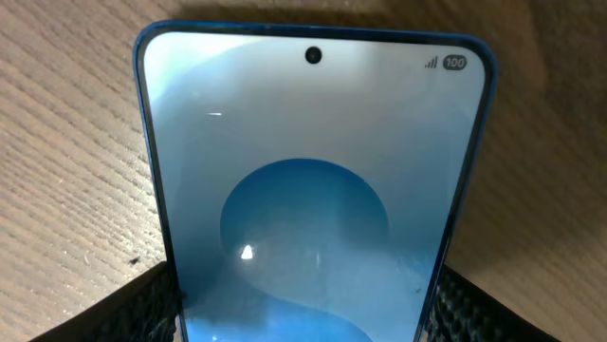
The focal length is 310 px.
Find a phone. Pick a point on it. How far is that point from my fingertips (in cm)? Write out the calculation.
Where the fingertips would meet: at (302, 280), depth: about 9.5 cm
Phone: at (313, 123), depth: about 7.3 cm
Ahead = object depth - fingertip depth = 7.3 - 9.5 = -2.2 cm
Right of the fingertips: about 0.3 cm
Down from the fingertips: about -4.5 cm
Total distance = sqrt(ahead^2 + right^2 + down^2) = sqrt((-2.2)^2 + 0.3^2 + (-4.5)^2) = 5.0 cm
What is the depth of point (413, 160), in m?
0.08
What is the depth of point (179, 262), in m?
0.09
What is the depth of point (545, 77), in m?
0.07
